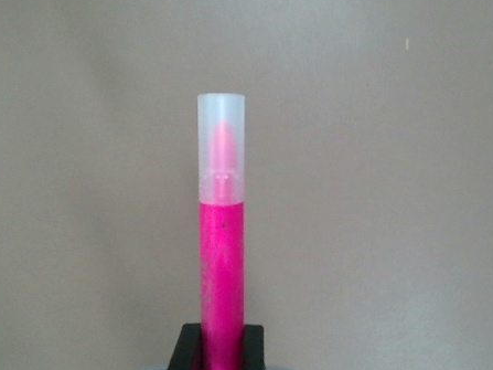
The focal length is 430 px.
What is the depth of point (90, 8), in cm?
34.1
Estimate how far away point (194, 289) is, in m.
0.389
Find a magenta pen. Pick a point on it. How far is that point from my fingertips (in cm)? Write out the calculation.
Where the fingertips would meet: at (224, 352), depth ~ 16.4 cm
Magenta pen: at (222, 112), depth ~ 13.6 cm
Forward = object depth - fingertip depth = 13.6 - 16.4 = -2.8 cm
Right of the fingertips ~ 0.1 cm
Down from the fingertips ~ -8.7 cm
Straight-line distance = sqrt(forward**2 + right**2 + down**2) = sqrt((-2.8)**2 + 0.1**2 + (-8.7)**2) = 9.1 cm
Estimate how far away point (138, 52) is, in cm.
34.8
